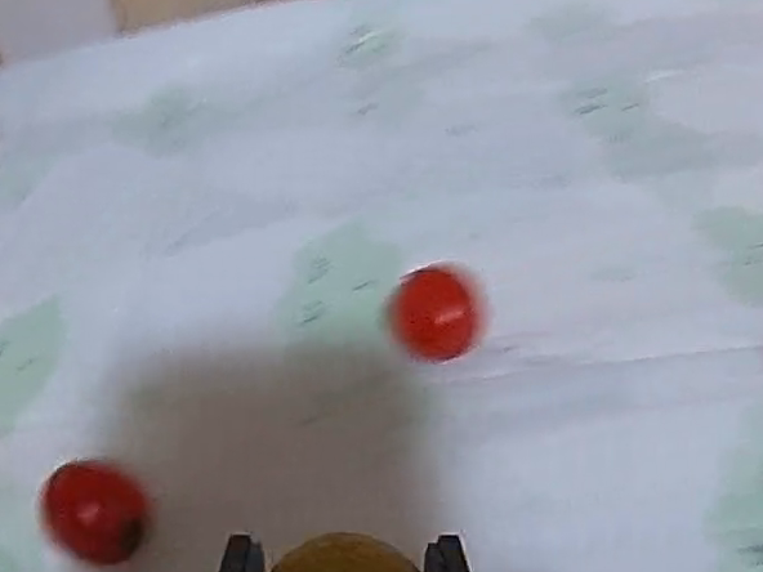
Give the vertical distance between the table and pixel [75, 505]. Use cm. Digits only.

2.3

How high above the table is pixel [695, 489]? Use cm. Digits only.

0.0

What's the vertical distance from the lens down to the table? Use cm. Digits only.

16.2

